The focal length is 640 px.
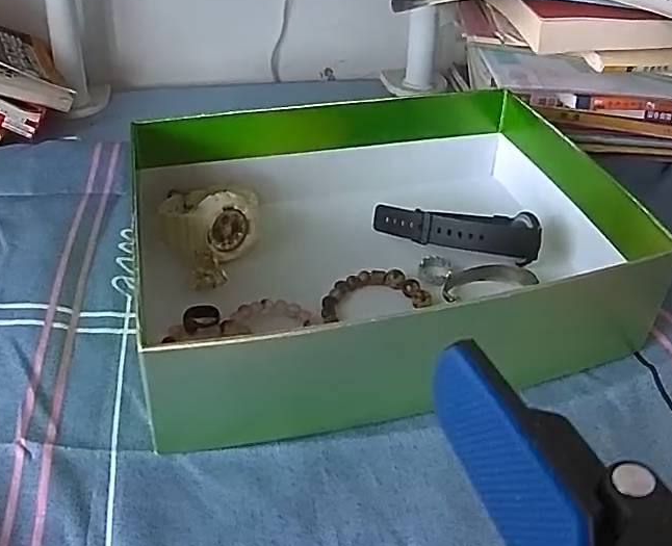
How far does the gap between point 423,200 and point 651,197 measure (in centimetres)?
19.2

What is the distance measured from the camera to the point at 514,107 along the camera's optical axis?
446mm

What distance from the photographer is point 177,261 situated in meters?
0.380

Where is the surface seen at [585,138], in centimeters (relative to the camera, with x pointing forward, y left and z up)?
(49.2, -20.9, 9.9)

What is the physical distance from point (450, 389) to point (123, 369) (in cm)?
25.0

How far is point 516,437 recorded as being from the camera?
0.089 m

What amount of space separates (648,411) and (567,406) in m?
0.050

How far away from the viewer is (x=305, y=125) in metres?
0.420

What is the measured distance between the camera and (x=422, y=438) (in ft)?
0.998

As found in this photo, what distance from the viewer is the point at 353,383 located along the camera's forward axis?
280mm

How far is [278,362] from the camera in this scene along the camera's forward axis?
258 mm

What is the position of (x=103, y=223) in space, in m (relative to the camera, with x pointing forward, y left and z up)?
(0.420, 0.160, 0.033)

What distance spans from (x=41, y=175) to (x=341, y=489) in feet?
1.102

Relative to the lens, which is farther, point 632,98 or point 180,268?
point 632,98

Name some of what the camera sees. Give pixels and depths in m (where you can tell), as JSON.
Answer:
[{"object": "brown bead bracelet", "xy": [376, 290]}, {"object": "silver bangle", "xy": [490, 283]}, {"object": "pink bead bracelet", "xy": [246, 325]}, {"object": "cream watch", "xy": [211, 221], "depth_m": 0.372}, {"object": "black strap watch", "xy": [459, 231], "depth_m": 0.396}, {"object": "green box", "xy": [381, 387], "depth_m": 0.288}]

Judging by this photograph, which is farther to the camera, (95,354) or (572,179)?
(572,179)

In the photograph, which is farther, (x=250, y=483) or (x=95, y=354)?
(x=95, y=354)

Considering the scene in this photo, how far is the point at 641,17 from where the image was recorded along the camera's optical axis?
0.422 m
